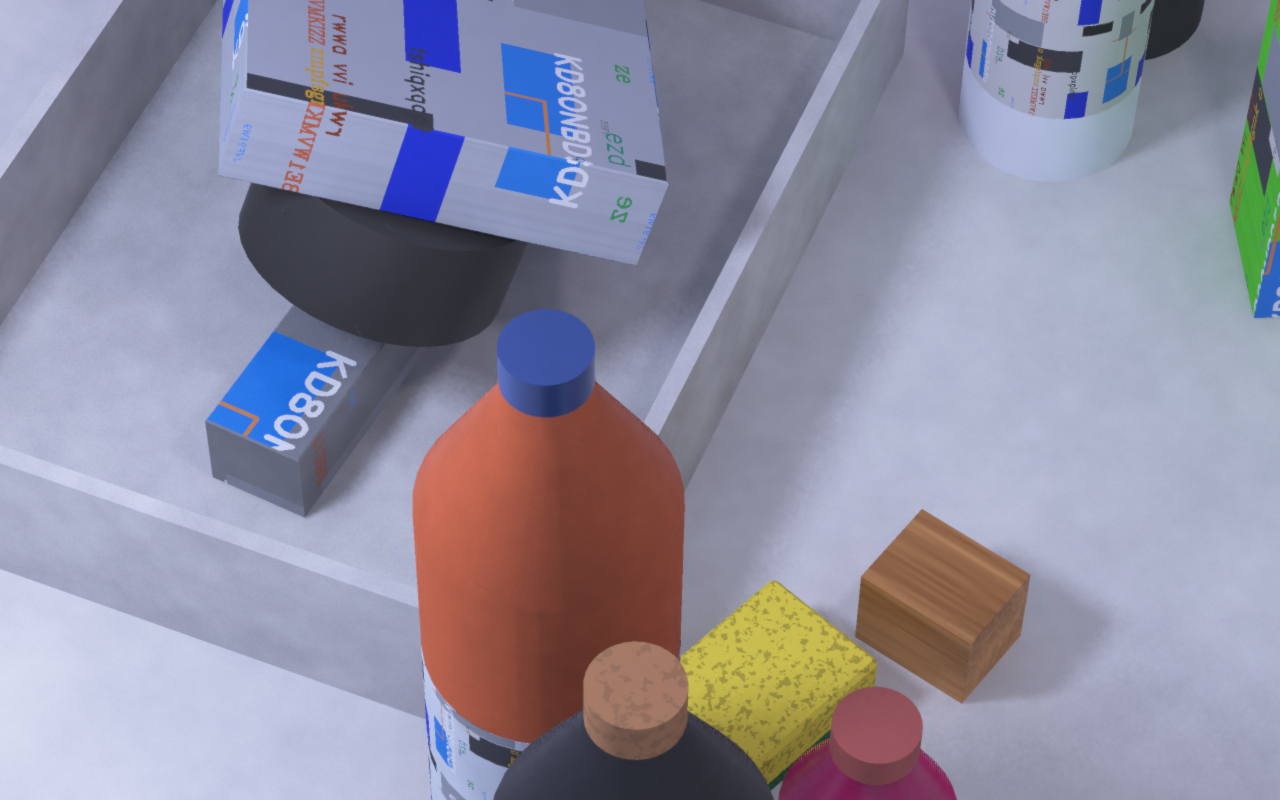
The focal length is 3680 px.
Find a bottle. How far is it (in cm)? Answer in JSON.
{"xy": [537, 551], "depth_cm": 115.0}
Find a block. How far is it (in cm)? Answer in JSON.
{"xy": [941, 605], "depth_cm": 139.4}
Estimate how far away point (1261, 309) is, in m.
1.530
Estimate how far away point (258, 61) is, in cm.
138.1
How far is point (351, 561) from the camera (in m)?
1.451
